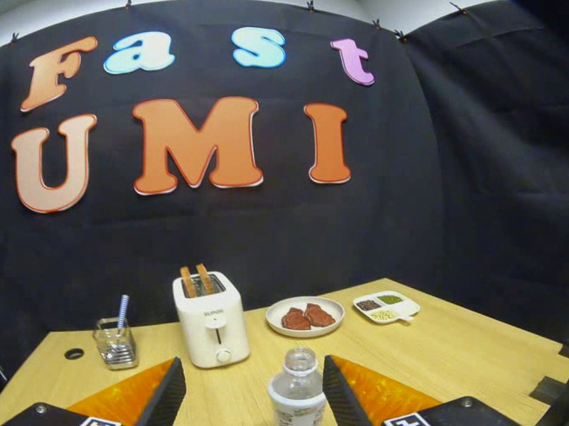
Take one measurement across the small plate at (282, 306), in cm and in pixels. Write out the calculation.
Physical span ≈ 19.2 cm
Edges: (266, 317), (342, 317)
Span in the image = 342 − 266 = 76 px
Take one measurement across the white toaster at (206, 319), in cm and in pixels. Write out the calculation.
Physical span ≈ 11.5 cm
Edges: (181, 325), (243, 312)
Span in the image = √((243 − 181)² + (325 − 312)²) = 63 px
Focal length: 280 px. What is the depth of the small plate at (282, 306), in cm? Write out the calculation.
Depth = focal length × physical span ÷ span in the image = 280 × 19.2 ÷ 76 = 70.7 cm
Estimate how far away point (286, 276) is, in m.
0.824
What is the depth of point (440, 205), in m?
1.048
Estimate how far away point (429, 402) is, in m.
0.075
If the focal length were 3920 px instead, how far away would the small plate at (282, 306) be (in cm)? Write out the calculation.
Depth = focal length × physical span ÷ span in the image = 3920 × 19.2 ÷ 76 = 990.3 cm
